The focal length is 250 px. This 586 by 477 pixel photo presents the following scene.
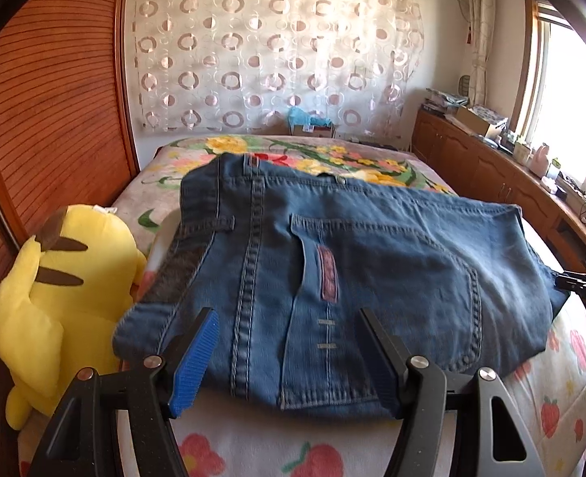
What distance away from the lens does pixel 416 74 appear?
153.2 cm

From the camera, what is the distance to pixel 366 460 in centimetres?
10.1

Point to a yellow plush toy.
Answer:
[61, 299]

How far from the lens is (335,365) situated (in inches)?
5.42

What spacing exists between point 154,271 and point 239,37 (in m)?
1.776

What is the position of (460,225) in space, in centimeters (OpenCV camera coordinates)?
(23.3, -2.1, 29.2)

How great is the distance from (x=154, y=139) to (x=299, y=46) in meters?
1.282

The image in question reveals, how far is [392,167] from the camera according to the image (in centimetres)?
111.6

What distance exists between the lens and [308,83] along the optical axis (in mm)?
1587

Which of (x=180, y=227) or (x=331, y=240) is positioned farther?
(x=180, y=227)

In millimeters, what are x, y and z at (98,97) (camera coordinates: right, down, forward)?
(-646, -488, 553)

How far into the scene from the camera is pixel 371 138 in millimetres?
1861

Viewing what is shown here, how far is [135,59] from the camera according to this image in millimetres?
1163

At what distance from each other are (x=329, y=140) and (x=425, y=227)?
1131 mm

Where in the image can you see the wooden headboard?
[49, 100]

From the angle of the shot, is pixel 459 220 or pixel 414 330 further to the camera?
pixel 459 220

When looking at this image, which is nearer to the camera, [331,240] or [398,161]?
[331,240]

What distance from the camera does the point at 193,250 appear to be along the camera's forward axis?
0.657 ft

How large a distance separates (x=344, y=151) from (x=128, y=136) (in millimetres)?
1000
